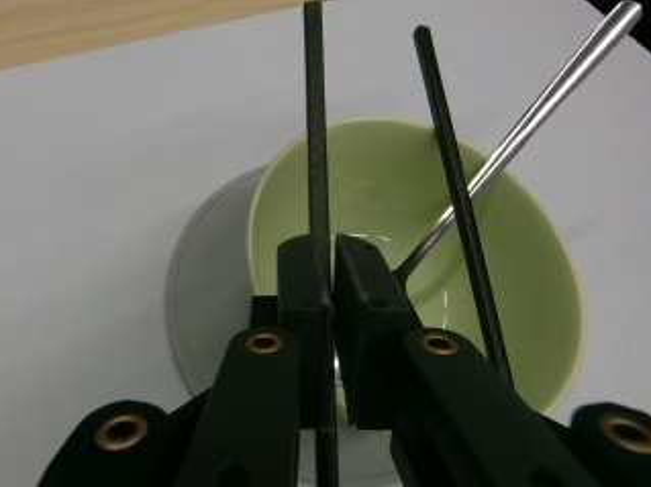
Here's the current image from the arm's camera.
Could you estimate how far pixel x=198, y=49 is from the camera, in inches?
11 inches
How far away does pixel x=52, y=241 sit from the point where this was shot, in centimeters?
19 centimeters
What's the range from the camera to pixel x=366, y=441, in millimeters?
184 millimeters
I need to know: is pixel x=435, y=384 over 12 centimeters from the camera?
no
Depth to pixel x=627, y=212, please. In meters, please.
0.31 meters
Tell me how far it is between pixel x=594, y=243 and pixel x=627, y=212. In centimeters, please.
5 centimeters
